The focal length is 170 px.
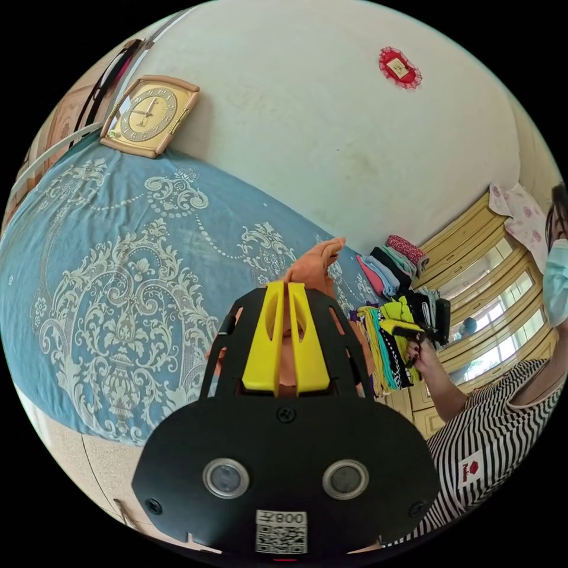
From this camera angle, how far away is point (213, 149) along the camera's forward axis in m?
0.765

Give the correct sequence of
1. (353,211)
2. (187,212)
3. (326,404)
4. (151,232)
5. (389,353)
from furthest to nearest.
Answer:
(353,211) > (389,353) > (187,212) > (151,232) > (326,404)

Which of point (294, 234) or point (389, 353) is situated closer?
point (389, 353)

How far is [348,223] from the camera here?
56.51 inches

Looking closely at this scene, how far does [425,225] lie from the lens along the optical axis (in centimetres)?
151.6

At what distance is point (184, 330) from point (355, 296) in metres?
1.087

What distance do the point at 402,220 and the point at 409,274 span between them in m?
0.609

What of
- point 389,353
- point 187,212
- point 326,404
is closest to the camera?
point 326,404

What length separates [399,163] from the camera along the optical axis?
0.917 meters

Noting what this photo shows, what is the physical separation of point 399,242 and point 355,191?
74.6cm

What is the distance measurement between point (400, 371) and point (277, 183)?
4.546 feet

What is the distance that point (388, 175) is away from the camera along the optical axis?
40.24 inches

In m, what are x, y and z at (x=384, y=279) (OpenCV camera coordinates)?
(0.954, -0.082, 1.452)

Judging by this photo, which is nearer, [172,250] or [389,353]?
[172,250]

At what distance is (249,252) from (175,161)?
0.749 meters

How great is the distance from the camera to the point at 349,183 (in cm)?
109.2

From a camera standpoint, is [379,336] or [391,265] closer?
[379,336]

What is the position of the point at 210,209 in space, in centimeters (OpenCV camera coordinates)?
(-34.5, -35.5, 66.3)

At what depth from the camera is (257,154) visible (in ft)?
2.806

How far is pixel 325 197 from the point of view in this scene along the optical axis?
3.893ft

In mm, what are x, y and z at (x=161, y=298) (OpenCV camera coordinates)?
(-339, 28, 376)

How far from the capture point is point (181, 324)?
0.383 metres

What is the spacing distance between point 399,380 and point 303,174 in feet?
4.570
